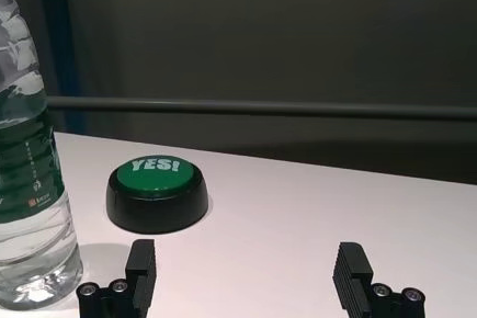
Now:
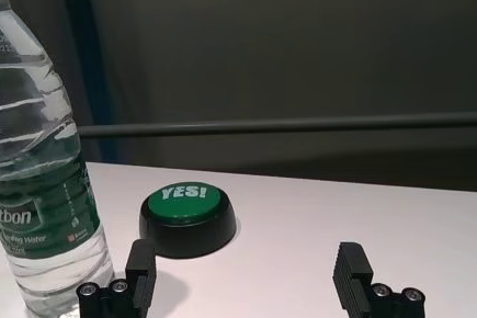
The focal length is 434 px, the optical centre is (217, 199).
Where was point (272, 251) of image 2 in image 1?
[245, 230]
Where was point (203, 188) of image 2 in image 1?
[176, 161]
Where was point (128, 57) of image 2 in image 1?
[101, 26]
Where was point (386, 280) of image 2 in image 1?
hidden
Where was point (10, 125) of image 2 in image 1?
out of view
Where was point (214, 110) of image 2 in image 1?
[187, 87]
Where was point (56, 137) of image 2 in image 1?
[20, 92]
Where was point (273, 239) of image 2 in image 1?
[246, 218]
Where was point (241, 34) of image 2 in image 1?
[220, 10]
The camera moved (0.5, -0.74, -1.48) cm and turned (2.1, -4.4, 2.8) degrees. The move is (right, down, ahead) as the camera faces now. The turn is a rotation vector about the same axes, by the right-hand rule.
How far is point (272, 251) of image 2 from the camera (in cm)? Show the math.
In image 1: (245, 230)
Lens distortion: small
With the camera's turn undone = (245, 230) rotated by (-2.1, 4.4, -2.8) degrees = (281, 244)
Shift in x = 281 − 272 = 9 px, too small to triangulate
Depth ≈ 35.7 cm
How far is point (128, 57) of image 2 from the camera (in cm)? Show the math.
In image 1: (101, 26)
Lens distortion: small
With the camera's turn undone = (101, 26) rotated by (-2.1, 4.4, -2.8) degrees = (130, 52)
Shift in y = 52 − 57 = -5 px, too small to triangulate
Depth ≈ 93.3 cm
